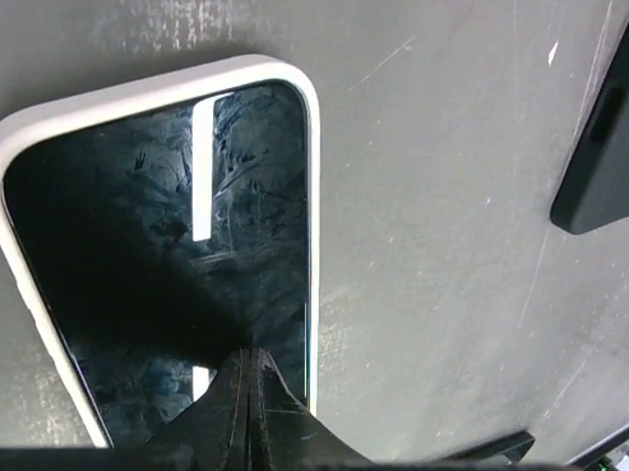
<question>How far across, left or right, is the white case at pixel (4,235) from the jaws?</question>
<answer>0.048 meters left to line up with the white case at pixel (4,235).</answer>
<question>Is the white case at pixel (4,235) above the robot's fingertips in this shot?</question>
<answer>Yes.</answer>
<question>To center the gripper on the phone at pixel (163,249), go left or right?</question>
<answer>Left!</answer>
